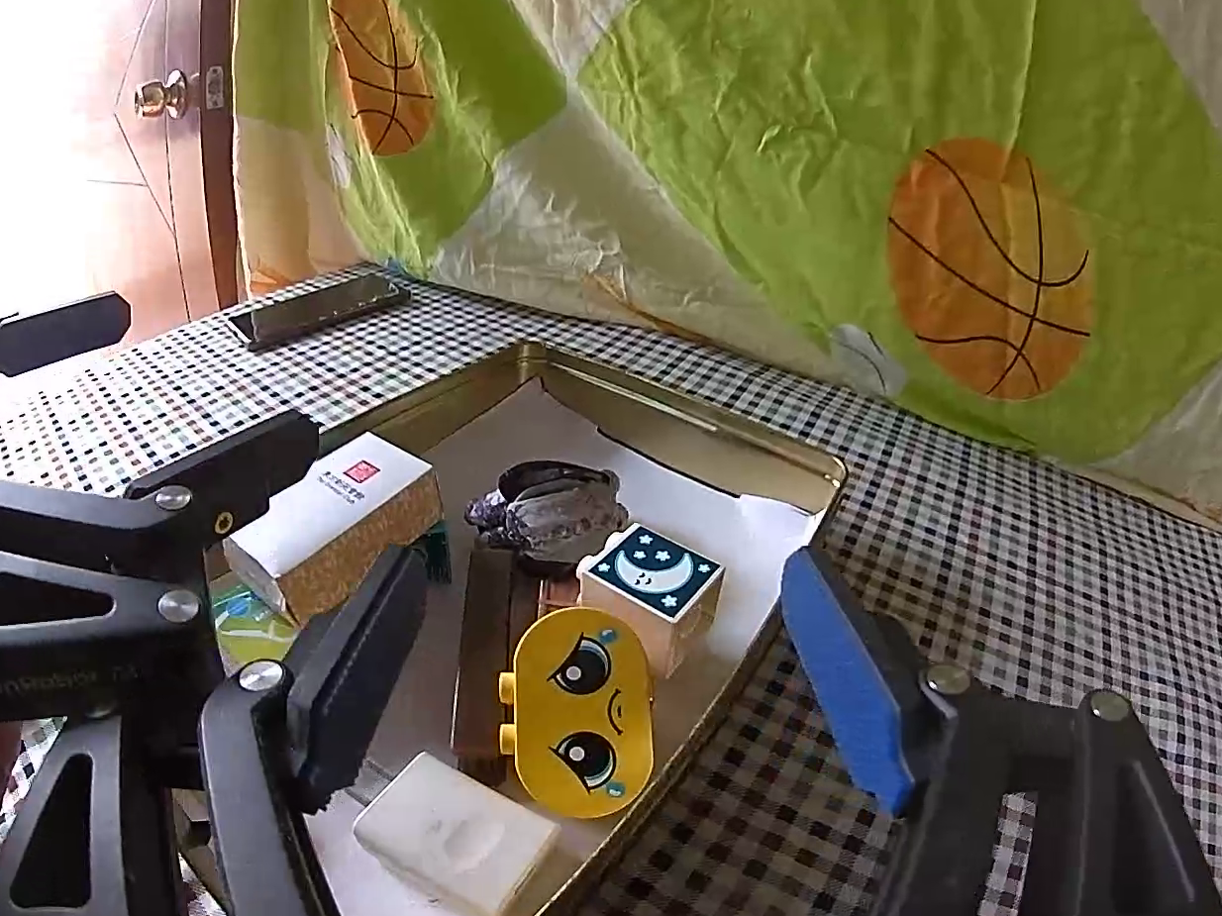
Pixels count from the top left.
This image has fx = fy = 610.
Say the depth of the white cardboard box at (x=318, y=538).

18.2 centimeters

